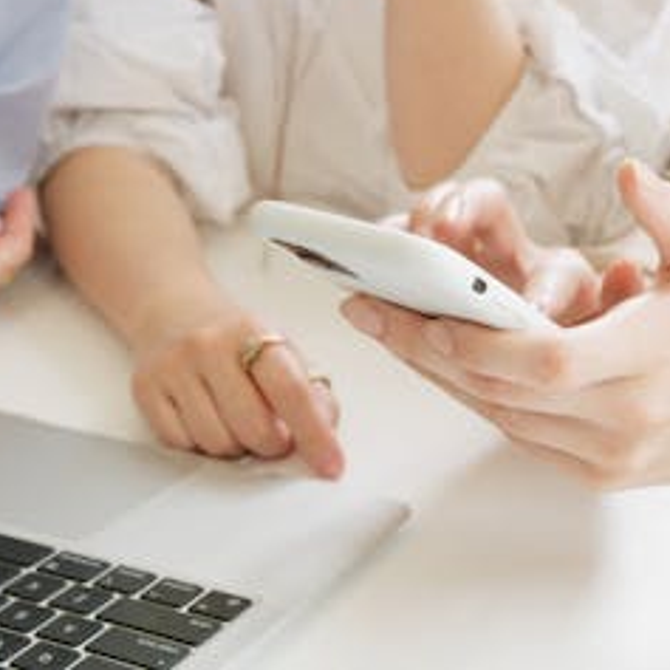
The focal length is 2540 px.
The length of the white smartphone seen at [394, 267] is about 13.5 centimeters.
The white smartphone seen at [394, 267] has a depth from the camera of 104.6 centimeters.
